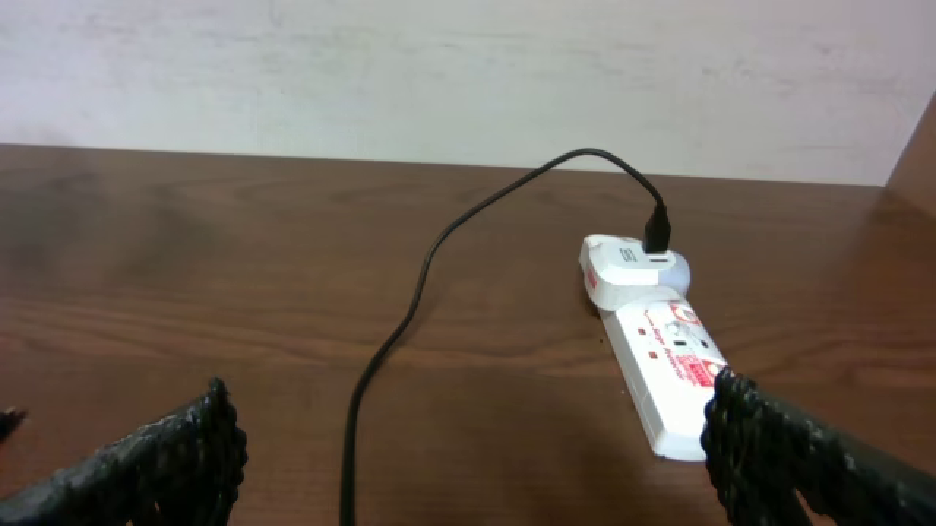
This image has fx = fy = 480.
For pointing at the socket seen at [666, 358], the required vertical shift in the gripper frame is down.
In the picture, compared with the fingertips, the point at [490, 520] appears lower.
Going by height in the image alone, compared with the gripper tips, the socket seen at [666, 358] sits higher.
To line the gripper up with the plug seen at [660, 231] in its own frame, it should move 136 mm right and 48 mm down.
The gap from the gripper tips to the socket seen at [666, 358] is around 237 mm.
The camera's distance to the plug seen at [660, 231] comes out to 332 mm.
